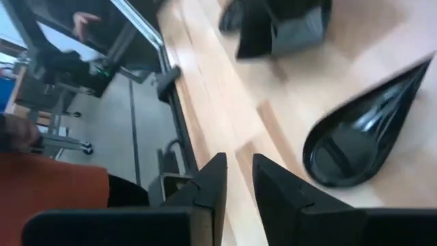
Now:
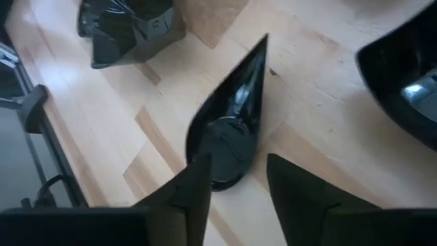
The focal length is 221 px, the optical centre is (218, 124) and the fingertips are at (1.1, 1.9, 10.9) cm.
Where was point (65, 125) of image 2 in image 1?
[191, 102]
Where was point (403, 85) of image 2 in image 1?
out of view
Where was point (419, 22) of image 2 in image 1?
out of view
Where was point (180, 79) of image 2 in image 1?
[309, 82]
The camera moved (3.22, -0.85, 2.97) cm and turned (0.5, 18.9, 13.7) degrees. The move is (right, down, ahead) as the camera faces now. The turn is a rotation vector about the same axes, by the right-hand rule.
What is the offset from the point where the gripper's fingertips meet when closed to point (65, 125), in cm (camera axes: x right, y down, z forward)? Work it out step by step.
In image 1: (191, 102)
Lens distortion: small
With the camera's turn undone = (191, 102) rotated by (-0.5, -18.9, -13.7) degrees = (107, 119)
Disparity in x = 107 - 65 = 42 px
Pixels from centre = 107 - 218 = -111 px
Depth = (focal length * move right - pixels from centre * move ahead) / disparity = (221 * 3.22 - (-111) * 2.97) / 42 = (711.62 - (-329.67)) / 42 = 1041.29 / 42 = 24.8 cm
Right of the camera ≈ -17.4 cm
Down from the camera ≈ 0.1 cm
From the fingertips = (right, down, depth) - fingertips = (-17.4, 0.1, 24.8) - (1.1, 1.9, 10.9) = (-18.5, -1.8, 13.9) cm
Would closing now pinch that exact spot? no
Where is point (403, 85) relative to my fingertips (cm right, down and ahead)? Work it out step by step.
In image 1: out of view, so can't triangulate
Depth by eye ≈ 9.3 cm
Right of the camera = (x - centre x) * depth / focal length = (403 - 218) * 9.3 / 221 = 7.8 cm
Down from the camera = (y - centre y) * depth / focal length = (85 - 124) * 9.3 / 221 = -1.6 cm
From the fingertips = (right, down, depth) - fingertips = (7.8, -1.6, 9.3) - (1.1, 1.9, 10.9) = (6.7, -3.5, -1.6) cm
Would closing now pinch that exact spot? no
